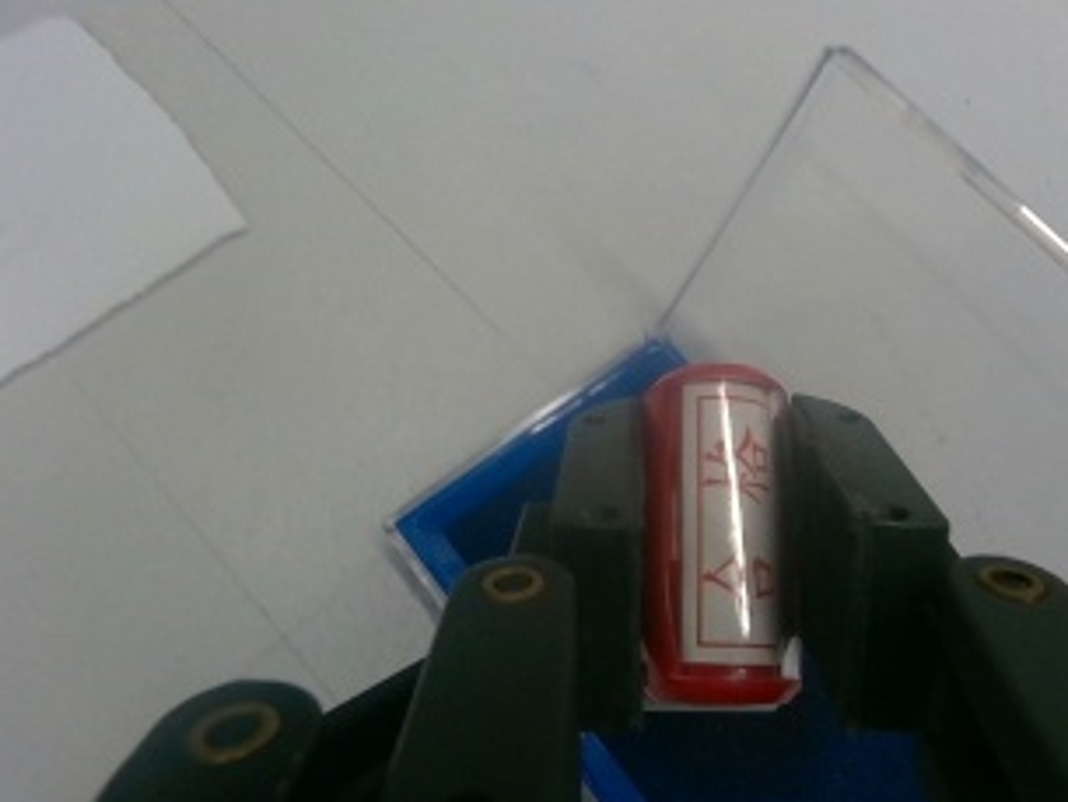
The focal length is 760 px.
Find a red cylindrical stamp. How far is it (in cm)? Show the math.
Pixel: (712, 408)
Edges: (721, 365), (721, 705)
Size in the image = 705 − 365 = 340 px
Actual size ≈ 4.0 cm
Depth = focal length × actual size / size in the image = 760 × 4.0 / 340 = 8.9 cm
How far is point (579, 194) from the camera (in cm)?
23.6
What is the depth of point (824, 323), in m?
0.227
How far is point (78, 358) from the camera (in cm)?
20.1
